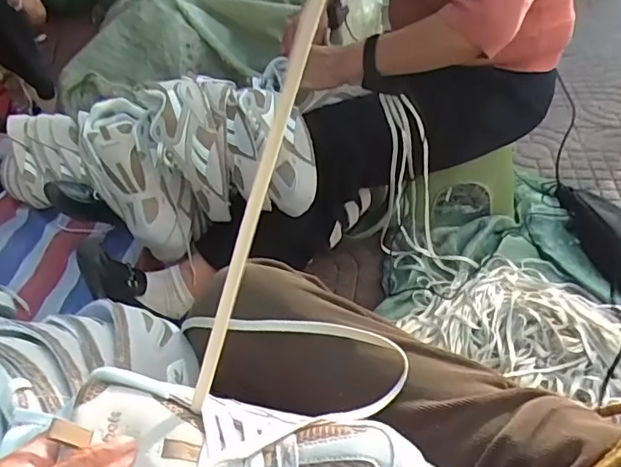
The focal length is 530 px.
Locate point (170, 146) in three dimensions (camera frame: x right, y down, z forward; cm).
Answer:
(-21.4, -13.4, 82.0)

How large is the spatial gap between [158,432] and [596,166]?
1265 millimetres

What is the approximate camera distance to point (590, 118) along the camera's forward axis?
4.637ft

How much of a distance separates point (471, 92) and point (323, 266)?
44.4cm

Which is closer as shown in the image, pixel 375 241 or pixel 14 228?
pixel 375 241

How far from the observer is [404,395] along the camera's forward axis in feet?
1.269

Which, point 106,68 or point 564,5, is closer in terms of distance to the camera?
point 564,5

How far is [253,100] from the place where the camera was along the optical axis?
841mm

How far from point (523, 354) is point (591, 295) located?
217mm

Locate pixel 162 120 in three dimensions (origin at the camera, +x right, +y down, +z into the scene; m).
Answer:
(-0.225, -0.172, 0.808)

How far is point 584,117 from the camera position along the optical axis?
1.406 meters

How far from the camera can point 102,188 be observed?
88.5 centimetres

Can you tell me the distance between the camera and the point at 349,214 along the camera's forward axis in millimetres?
1041

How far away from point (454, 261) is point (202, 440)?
0.824 m

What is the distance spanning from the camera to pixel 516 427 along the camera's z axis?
1.195ft

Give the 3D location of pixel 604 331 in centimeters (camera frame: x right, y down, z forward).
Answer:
(45.2, 15.1, 82.1)

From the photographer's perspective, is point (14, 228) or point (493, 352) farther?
point (14, 228)

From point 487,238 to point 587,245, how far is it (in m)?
0.191

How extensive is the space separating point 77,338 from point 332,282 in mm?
726

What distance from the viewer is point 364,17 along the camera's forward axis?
1.494m

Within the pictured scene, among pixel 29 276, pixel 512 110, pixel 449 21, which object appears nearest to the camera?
pixel 449 21

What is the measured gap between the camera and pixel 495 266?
40.84 inches

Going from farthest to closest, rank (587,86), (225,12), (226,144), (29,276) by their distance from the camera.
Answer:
1. (587,86)
2. (225,12)
3. (29,276)
4. (226,144)
